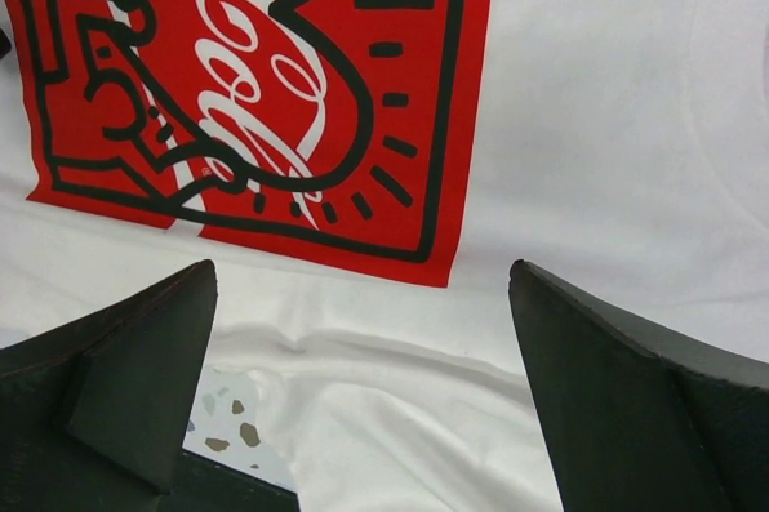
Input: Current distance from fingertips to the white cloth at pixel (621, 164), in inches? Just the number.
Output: 4.9
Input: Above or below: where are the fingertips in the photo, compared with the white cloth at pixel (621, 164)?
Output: below
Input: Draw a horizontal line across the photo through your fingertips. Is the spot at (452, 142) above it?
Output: yes
